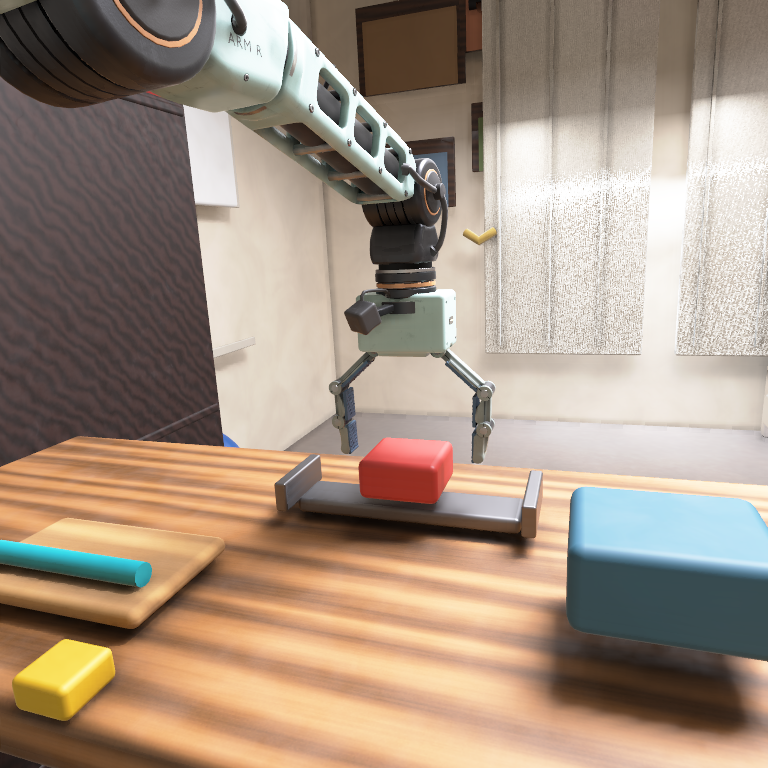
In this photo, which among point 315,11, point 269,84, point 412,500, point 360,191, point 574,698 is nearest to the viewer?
point 269,84

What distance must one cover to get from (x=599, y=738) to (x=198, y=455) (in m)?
0.722

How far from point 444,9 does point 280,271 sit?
166.1 centimetres

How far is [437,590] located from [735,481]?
257.5 centimetres

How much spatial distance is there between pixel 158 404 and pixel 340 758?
1.355 meters

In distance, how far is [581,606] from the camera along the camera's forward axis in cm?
40.8

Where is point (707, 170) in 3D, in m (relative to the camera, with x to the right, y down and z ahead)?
(1.584, -1.046, 2.859)

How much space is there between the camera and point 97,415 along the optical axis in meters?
1.380

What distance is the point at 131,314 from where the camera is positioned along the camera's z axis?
147.5cm

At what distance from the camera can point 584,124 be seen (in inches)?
118.11

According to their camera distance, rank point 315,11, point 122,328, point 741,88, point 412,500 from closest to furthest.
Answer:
1. point 412,500
2. point 122,328
3. point 741,88
4. point 315,11

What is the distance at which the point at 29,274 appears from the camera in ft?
3.940

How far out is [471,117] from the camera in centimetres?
323.5

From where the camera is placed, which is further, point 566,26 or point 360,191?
point 566,26

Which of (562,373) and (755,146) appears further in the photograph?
(562,373)

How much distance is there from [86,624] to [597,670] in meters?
0.430

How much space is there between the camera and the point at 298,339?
3.445 metres

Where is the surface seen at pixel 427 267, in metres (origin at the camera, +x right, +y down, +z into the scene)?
(0.044, -0.119, 0.594)

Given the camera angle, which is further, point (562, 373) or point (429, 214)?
point (562, 373)

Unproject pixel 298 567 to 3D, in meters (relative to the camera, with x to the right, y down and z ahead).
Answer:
(-0.087, 0.186, 0.593)

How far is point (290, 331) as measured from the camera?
10.983ft

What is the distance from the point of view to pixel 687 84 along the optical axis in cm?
296.6

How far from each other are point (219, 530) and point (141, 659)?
0.714 feet
